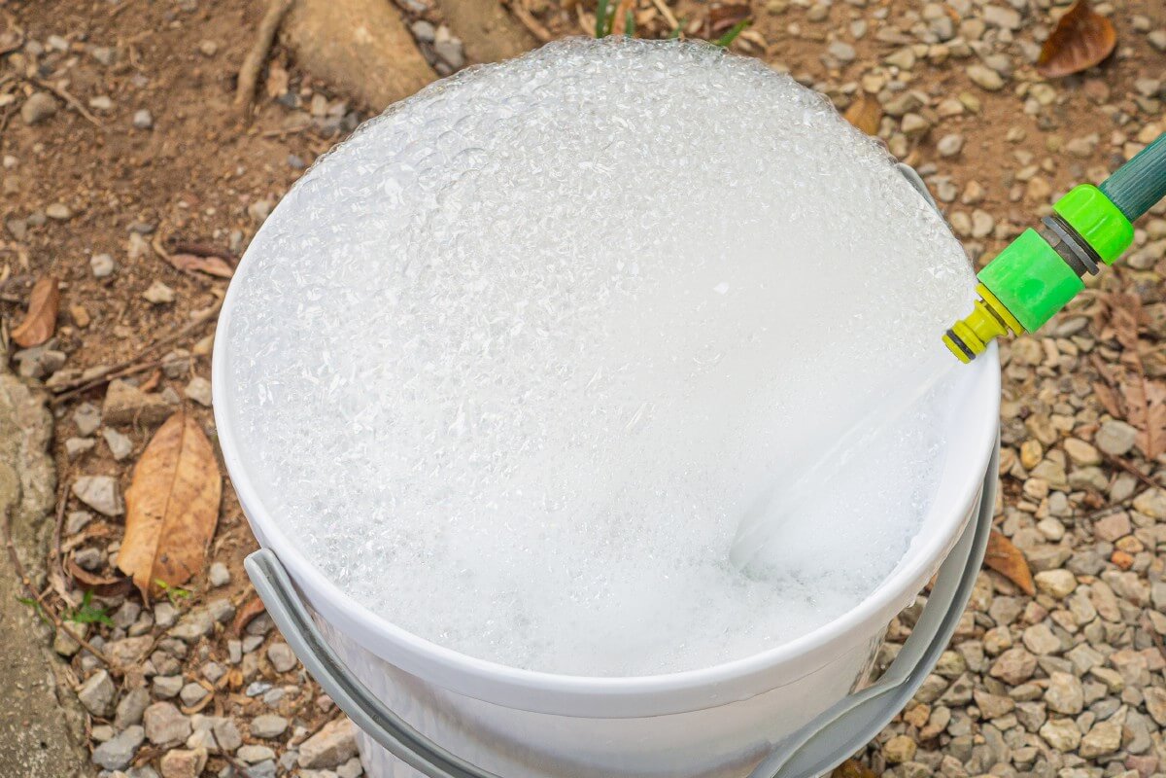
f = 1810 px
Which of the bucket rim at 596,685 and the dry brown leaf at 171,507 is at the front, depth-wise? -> Closer: the bucket rim
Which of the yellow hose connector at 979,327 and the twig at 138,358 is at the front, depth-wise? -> Closer: the yellow hose connector
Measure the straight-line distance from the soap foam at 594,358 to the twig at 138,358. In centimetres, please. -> That's roughly 41.5 cm.
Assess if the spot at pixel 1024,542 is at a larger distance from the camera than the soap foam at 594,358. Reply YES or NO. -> YES
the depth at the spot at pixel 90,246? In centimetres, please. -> The camera is 102.3 cm from the spot at pixel 90,246.
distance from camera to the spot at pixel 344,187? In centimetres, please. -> Depth: 68.4 cm.
